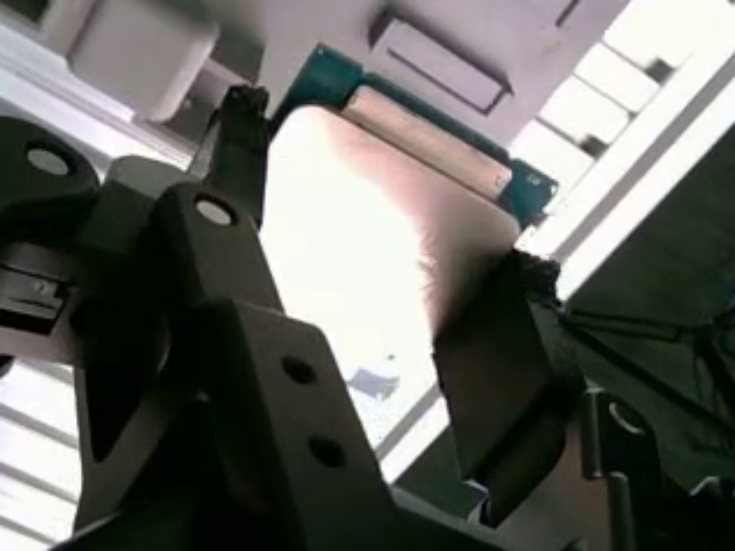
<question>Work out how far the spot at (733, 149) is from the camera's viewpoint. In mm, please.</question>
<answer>1345</answer>
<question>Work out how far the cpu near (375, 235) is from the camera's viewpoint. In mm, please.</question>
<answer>146</answer>
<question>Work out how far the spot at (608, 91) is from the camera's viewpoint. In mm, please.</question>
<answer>387</answer>
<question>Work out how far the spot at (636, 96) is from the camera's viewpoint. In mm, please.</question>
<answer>389</answer>
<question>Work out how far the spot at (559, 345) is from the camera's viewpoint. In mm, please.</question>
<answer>138</answer>
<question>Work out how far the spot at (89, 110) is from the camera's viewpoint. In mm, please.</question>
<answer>383</answer>
